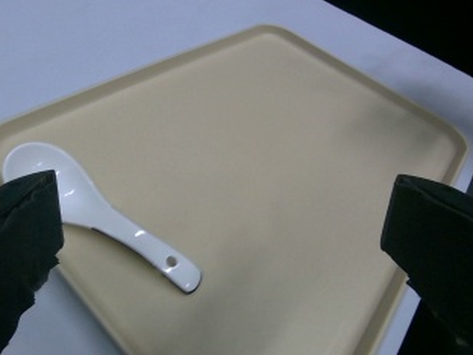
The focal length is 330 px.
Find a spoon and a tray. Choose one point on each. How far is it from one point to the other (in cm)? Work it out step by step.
Spoon: at (97, 216), depth ~ 19.9 cm
Tray: at (293, 143), depth ~ 29.2 cm
Difference in the image plane ~ 15.6 cm
Depth difference = 29.2 - 19.9 = 9.3 cm
Total distance = sqrt(difference in the image plane**2 + depth difference**2) = sqrt(15.6**2 + 9.3**2) = 18.2 cm
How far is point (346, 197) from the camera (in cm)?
26.2
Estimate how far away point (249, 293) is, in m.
0.195
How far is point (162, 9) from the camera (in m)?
0.417
